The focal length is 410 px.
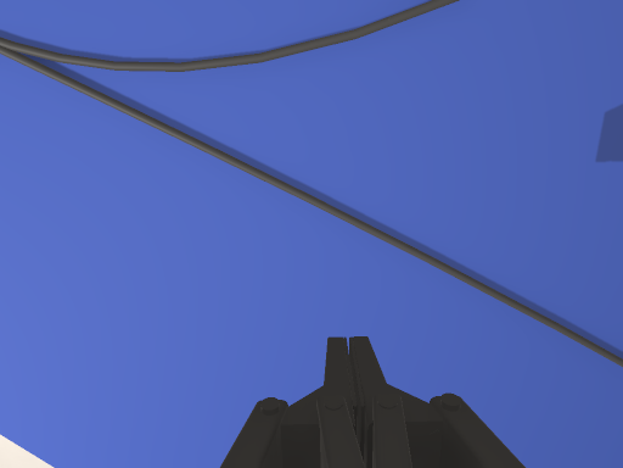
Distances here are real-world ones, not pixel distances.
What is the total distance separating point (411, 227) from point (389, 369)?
0.091m

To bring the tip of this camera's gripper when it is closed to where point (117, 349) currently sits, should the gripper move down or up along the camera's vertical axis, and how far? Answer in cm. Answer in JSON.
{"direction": "down", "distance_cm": 2.6}

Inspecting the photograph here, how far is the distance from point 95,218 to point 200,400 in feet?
0.416

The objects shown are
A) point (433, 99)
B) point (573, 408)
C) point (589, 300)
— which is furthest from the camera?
point (573, 408)

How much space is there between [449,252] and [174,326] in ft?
0.539

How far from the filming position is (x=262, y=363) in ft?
0.815

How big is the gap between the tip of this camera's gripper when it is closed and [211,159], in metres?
0.131

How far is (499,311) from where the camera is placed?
0.780 feet

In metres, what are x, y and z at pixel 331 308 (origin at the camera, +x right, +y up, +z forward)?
(0.012, -0.044, 0.238)

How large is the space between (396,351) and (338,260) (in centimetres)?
6.8

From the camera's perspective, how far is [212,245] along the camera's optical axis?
0.744ft

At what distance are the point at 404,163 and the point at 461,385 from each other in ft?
0.469

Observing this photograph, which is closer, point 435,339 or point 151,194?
point 151,194

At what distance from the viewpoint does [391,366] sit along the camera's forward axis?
0.815ft

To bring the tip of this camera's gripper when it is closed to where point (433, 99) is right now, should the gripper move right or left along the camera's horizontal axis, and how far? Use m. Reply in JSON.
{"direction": "right", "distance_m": 0.049}

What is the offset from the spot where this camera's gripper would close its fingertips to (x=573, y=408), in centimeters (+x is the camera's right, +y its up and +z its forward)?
(15.3, -6.7, 12.3)

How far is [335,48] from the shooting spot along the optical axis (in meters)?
0.198

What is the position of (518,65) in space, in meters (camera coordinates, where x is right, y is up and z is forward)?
(0.101, 0.082, 0.200)

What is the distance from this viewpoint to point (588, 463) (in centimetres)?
26.9

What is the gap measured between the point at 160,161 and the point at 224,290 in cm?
7.9

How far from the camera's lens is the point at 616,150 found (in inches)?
8.32

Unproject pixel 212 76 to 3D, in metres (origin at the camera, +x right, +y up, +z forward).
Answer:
(-0.049, 0.078, 0.202)

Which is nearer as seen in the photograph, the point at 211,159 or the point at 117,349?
the point at 211,159

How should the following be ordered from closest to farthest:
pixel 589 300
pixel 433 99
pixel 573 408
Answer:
1. pixel 433 99
2. pixel 589 300
3. pixel 573 408

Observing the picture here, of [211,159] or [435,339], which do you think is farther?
[435,339]

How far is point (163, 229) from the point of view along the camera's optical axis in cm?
22.4

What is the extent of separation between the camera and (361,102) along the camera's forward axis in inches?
8.07
